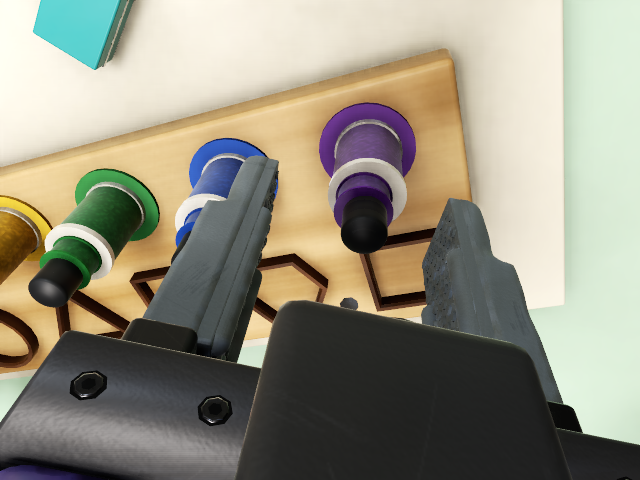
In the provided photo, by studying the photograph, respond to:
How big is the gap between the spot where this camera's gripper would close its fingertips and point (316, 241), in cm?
10.9

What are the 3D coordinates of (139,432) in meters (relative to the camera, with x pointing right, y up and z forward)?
(-0.024, -0.025, 0.062)

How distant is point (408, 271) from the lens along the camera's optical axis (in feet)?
0.891

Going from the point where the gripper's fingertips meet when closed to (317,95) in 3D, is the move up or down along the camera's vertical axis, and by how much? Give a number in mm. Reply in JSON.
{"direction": "up", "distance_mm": 57}

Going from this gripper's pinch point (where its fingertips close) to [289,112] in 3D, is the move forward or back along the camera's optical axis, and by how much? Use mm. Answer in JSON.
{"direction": "forward", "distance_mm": 65}

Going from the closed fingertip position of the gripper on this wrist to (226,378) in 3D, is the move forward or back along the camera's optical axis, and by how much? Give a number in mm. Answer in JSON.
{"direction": "back", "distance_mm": 86}

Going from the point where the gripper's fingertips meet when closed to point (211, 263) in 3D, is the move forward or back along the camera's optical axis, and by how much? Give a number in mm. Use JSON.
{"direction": "back", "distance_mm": 54}

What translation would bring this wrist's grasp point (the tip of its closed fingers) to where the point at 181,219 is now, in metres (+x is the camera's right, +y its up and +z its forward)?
(-0.072, 0.000, 0.052)

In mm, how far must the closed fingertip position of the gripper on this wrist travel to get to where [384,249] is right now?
100

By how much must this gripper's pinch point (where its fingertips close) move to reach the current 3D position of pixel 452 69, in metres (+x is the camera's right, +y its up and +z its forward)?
(0.045, 0.064, 0.047)

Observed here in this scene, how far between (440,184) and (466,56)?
60 millimetres

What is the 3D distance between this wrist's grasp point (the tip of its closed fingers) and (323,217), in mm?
98

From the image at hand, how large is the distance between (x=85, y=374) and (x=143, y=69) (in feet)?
0.677

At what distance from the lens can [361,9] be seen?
0.212 metres

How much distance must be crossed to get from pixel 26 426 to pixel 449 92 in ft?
0.647

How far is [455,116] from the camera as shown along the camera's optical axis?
0.708ft

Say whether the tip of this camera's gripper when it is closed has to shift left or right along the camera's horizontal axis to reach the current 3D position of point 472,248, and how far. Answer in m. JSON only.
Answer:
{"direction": "right", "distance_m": 0.030}

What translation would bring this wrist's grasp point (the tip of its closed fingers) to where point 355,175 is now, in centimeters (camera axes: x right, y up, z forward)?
(0.3, 1.7, 3.0)

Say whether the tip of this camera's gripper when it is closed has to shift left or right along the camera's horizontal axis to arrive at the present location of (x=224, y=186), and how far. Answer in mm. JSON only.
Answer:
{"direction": "left", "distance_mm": 54}

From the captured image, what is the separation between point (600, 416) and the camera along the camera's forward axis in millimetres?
382
